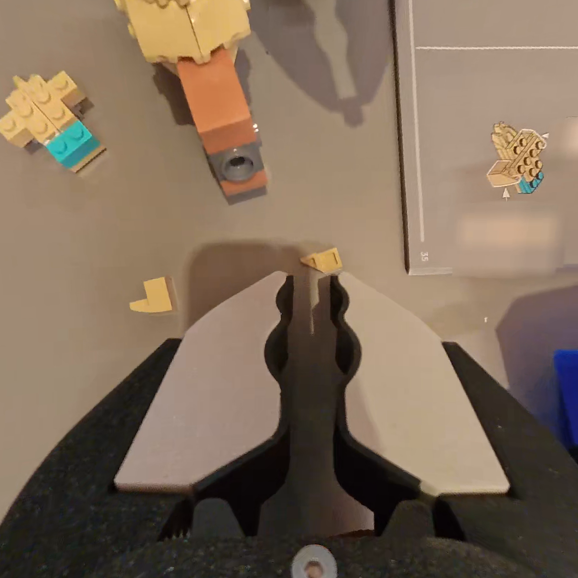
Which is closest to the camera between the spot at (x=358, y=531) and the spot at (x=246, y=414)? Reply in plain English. That's the spot at (x=246, y=414).
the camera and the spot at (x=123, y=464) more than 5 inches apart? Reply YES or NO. NO.
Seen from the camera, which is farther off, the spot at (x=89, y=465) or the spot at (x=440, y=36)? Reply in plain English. Farther: the spot at (x=440, y=36)
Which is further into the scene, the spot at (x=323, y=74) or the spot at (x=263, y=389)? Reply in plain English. I'd go with the spot at (x=323, y=74).
